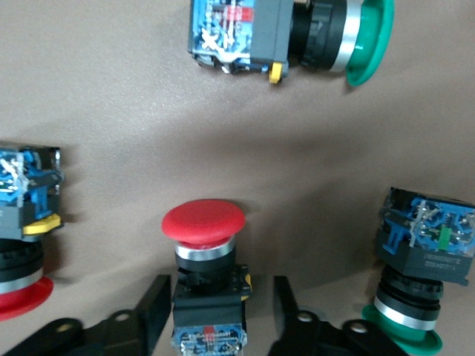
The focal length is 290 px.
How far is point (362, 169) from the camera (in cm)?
15.4
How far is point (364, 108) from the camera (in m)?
0.147
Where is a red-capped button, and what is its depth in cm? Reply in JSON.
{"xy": [205, 222], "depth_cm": 12.8}
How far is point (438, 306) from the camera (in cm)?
14.1
